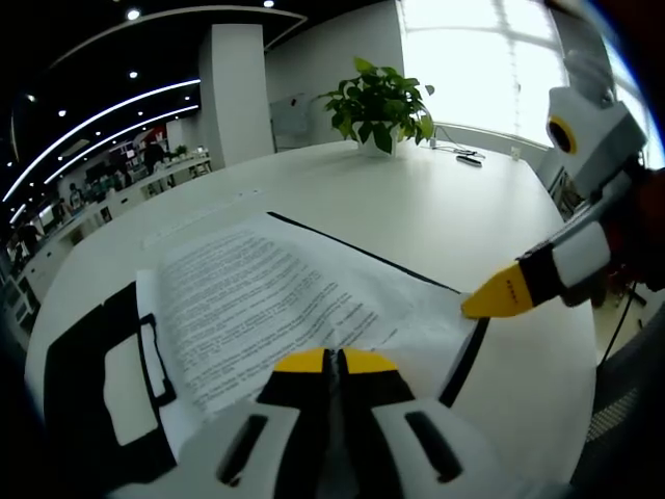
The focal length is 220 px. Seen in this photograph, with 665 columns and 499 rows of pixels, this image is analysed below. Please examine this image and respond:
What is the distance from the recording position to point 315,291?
160 millimetres

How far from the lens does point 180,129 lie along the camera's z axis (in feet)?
14.719

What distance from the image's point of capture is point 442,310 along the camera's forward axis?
0.435 ft

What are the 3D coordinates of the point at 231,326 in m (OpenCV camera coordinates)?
(-0.073, 0.055, 0.135)

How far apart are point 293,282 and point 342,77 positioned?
2968 mm

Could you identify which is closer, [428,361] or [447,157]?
[428,361]

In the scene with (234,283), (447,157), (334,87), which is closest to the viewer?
(234,283)

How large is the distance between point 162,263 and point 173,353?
0.487 feet

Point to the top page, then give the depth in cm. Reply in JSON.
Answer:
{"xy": [261, 300], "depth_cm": 15.5}

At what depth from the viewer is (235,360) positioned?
11.3cm

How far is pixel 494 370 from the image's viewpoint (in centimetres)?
9.8

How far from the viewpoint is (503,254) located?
19.9cm

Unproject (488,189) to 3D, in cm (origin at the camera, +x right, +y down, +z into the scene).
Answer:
(35.1, -13.5, 39.5)

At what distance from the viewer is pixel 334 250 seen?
206 millimetres

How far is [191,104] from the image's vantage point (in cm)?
436.4

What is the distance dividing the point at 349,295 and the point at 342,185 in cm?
31.1

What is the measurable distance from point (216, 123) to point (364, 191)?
258.9cm

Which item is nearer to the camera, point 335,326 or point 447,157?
point 335,326
